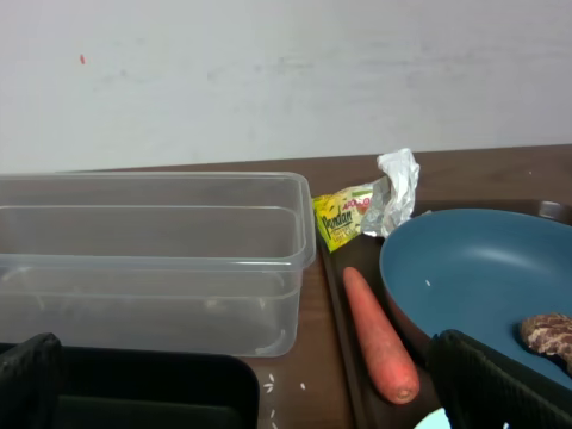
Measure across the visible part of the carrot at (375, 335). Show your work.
Physical size ≈ 2.5 cm
Endpoints: (360, 343), (392, 327)
Apparent size = √((392 − 360)² + (343 − 327)²) = 36 px
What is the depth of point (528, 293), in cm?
32.9
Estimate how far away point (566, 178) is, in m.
0.525
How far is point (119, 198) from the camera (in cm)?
36.5
